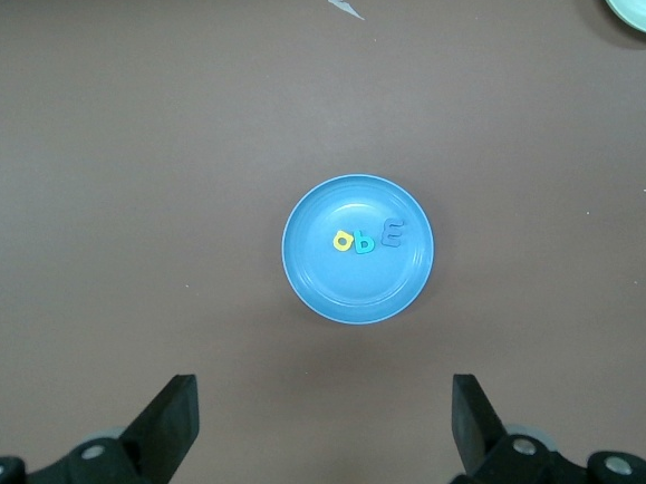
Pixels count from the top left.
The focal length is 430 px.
**What's the depth to the blue plate at (x=358, y=277)?**
About 0.582 metres.

**Which direction and how far sideways to align the fingertips with the blue plate at (x=358, y=277)?**
Right: 0.016 metres.

